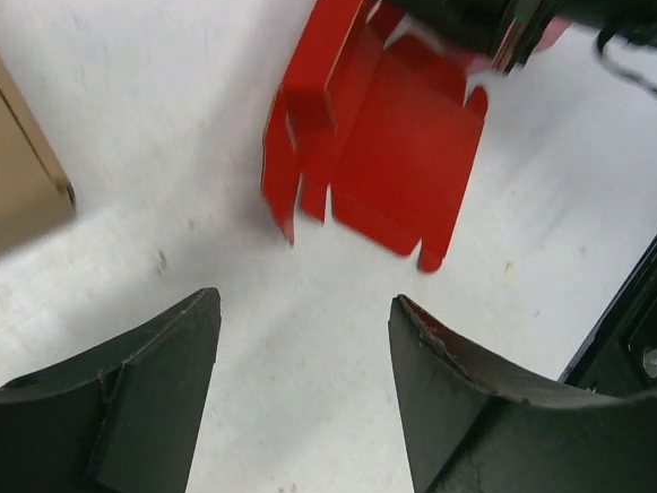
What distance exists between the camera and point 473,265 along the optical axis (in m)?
0.338

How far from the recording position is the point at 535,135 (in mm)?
387

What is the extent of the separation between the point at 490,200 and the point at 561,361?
0.493ft

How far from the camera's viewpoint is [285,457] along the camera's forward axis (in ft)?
0.836

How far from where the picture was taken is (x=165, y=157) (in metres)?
0.241

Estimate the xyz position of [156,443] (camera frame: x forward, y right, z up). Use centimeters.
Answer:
(9.2, -3.6, -4.2)

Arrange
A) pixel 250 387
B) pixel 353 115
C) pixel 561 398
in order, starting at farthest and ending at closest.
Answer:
pixel 353 115 → pixel 250 387 → pixel 561 398

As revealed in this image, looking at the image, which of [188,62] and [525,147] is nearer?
[188,62]

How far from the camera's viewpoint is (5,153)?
0.508ft

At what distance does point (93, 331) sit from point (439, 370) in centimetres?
19.1

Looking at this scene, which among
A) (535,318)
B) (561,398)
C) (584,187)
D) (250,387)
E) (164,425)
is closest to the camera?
(561,398)

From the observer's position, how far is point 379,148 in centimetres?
30.4

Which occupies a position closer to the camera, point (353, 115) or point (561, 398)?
point (561, 398)

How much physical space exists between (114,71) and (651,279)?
50.1cm

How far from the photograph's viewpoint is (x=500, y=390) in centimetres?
7.0

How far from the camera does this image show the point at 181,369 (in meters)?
0.108

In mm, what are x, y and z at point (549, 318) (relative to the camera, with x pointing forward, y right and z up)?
(372, 183, -60)

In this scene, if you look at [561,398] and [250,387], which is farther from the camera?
[250,387]

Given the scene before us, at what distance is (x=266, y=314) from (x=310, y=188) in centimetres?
8.2

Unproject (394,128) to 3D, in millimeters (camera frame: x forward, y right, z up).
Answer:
(311, 46, 82)

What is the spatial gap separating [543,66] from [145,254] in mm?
375

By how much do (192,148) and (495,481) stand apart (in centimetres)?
22.9

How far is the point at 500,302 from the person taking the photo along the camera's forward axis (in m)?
0.347
